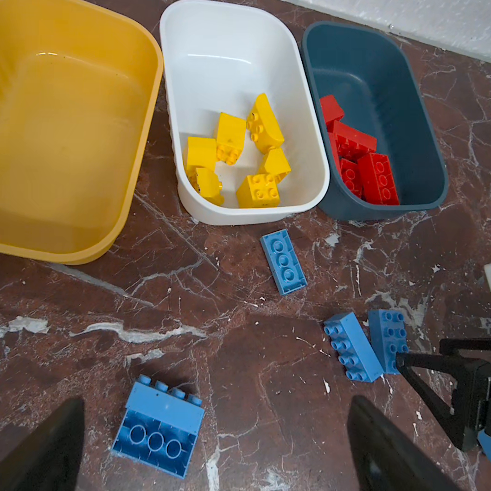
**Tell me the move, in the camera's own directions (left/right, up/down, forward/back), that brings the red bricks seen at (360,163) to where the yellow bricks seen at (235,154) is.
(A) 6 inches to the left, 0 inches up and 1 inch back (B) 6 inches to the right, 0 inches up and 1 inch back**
(A)

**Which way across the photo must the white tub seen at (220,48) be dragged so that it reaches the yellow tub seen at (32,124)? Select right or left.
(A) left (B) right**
(A)

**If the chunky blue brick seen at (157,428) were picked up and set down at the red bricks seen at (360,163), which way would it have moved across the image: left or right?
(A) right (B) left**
(A)

